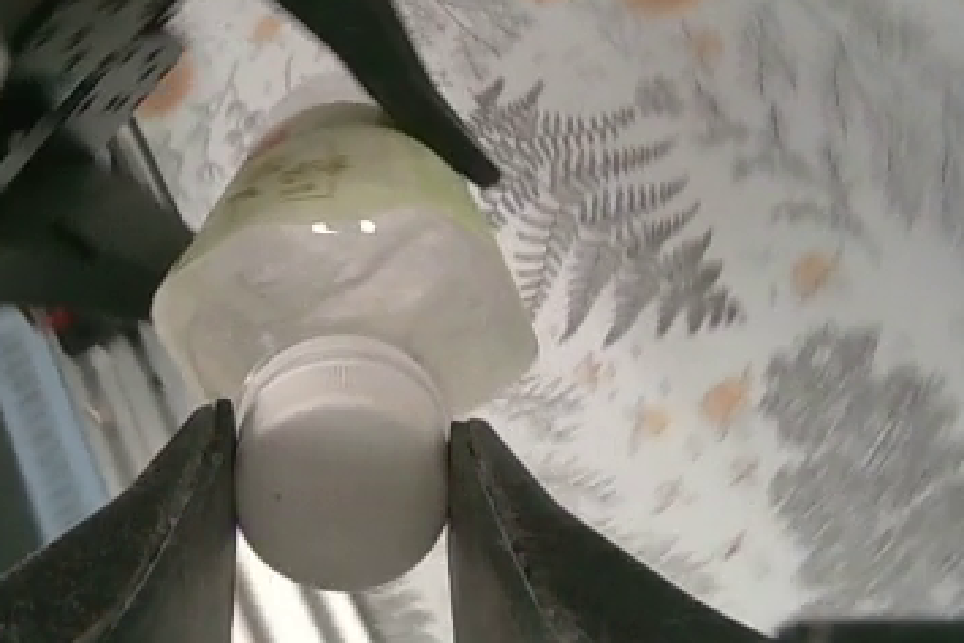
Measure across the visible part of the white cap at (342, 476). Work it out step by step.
True size ~ 3.5 cm
Opposite edges: (342, 337), (342, 590)
Apparent size = 590 - 337 = 253 px
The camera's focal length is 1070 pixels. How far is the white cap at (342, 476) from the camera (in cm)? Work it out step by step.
Distance = focal length * true size / apparent size = 1070 * 3.5 / 253 = 14.8 cm
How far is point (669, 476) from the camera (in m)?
0.401
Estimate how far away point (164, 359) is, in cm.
52.3
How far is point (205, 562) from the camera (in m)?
0.090
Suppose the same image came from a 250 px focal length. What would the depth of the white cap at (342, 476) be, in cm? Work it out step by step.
Distance = focal length * true size / apparent size = 250 * 3.5 / 253 = 3.5 cm
